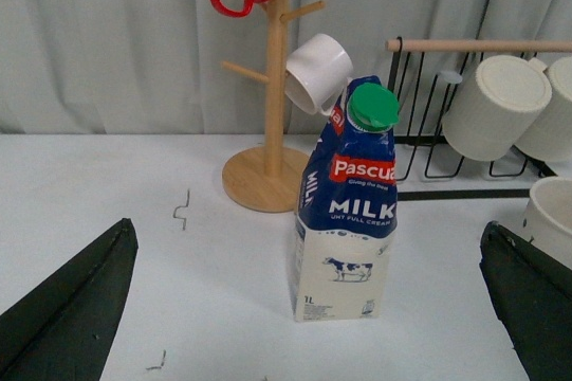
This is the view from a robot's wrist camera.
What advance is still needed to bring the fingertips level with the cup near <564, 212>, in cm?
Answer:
24.4cm.
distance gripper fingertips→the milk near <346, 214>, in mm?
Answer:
202mm.
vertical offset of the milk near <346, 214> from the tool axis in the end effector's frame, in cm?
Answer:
Down 12.6cm.
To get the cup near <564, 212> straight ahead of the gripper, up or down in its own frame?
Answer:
Down.
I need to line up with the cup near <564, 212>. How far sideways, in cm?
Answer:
Right 29.2cm.
